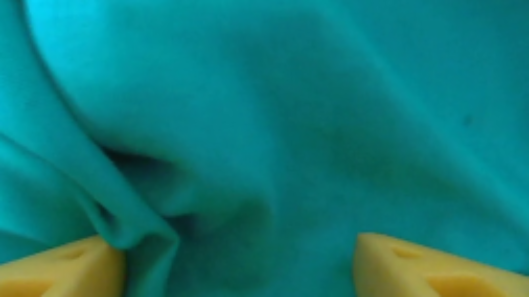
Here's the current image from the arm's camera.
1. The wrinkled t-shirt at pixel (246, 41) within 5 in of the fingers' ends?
Yes
